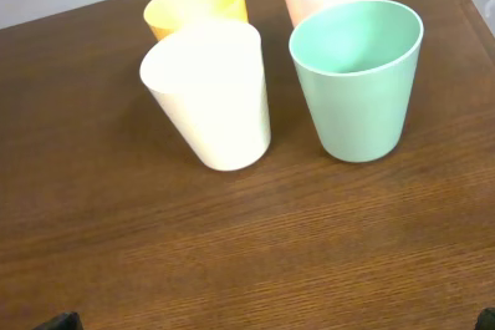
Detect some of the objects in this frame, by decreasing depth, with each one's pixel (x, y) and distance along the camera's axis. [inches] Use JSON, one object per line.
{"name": "white cup", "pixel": [207, 77], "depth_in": 11.2}
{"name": "mint green cup", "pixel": [356, 61], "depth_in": 11.1}

